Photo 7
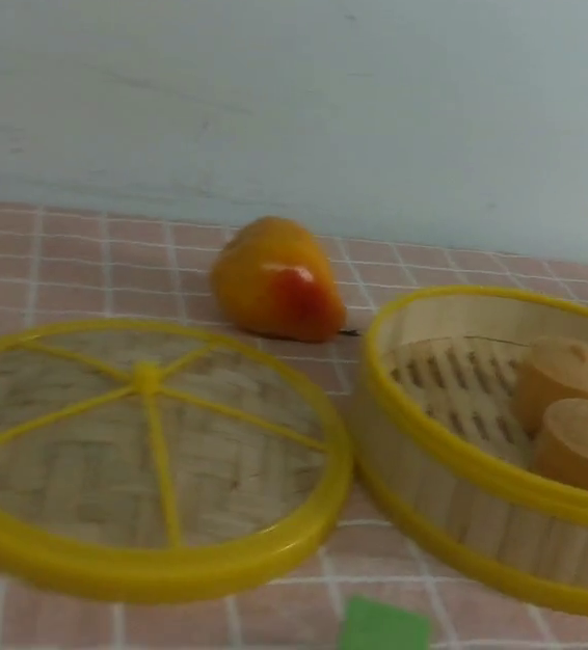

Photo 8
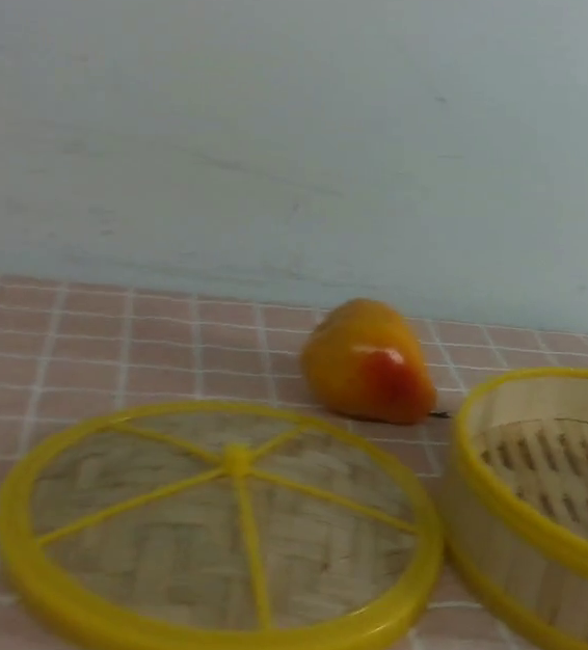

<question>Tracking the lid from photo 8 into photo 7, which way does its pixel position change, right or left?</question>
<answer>Left.</answer>
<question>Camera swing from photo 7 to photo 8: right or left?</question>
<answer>Left.</answer>
